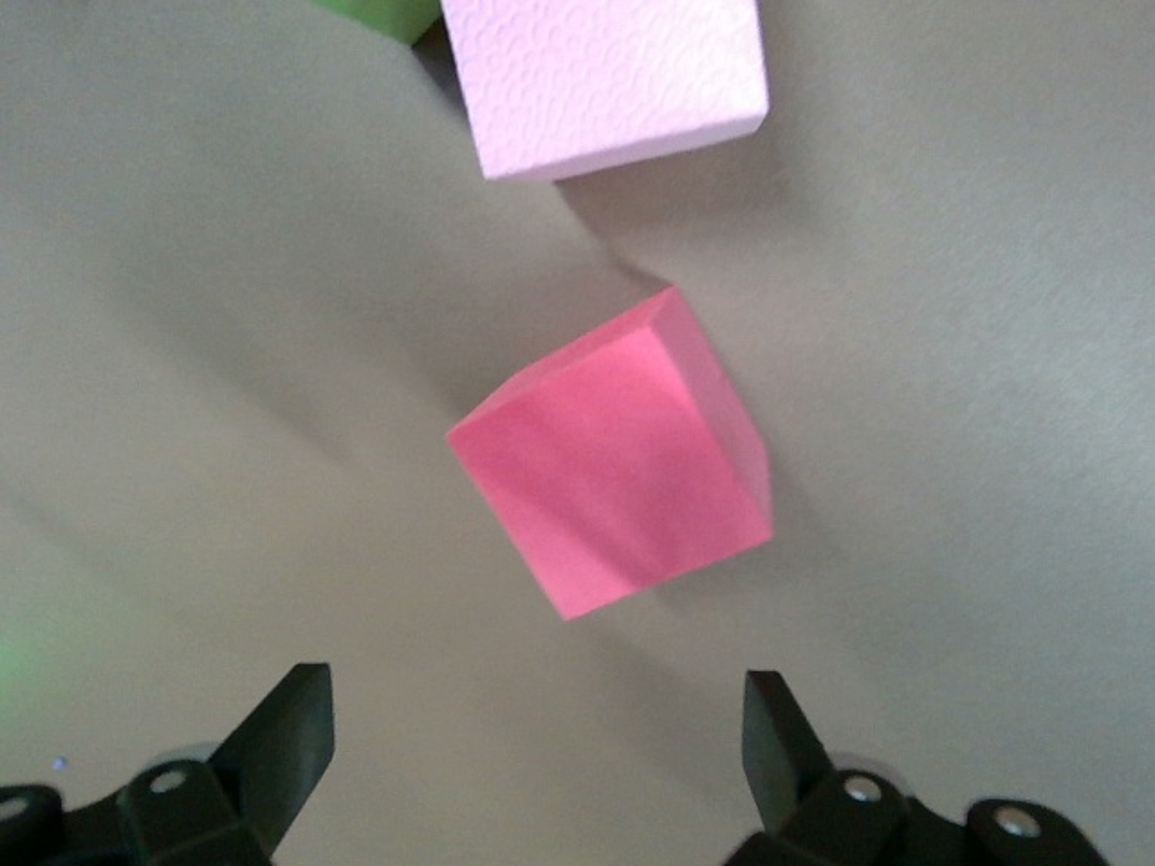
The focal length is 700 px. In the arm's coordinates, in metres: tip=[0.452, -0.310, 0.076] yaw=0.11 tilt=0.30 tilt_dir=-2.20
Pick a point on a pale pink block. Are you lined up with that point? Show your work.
Pale pink block: pixel (574, 85)
Going straight down, the gripper lands at: (603, 546)
Offset right in the image ≈ 0.007 m (as if seen from straight overhead; perspective puts the point's pixel left of the landing spot)
Offset up in the image ≈ 0.134 m
Image right, in the arm's axes = (cos(yaw), sin(yaw)) = (cos(0.11), sin(0.11)) = (0.994, 0.110)
Image up, in the arm's axes = (-sin(yaw), cos(yaw)) = (-0.110, 0.994)
Move = offset right × image right + offset up × image up = 0.007 × (0.994, 0.110) + 0.134 × (-0.110, 0.994) = (-0.008, 0.134) m
Goal = tip + move = (0.452, -0.310) + (-0.008, 0.134) = (0.444, -0.176) m
Length of the move = √((-0.008)² + 0.134²) = 0.134 m
Lined up (within 0.02 m)? 0.134 ≥ 0.02, so no
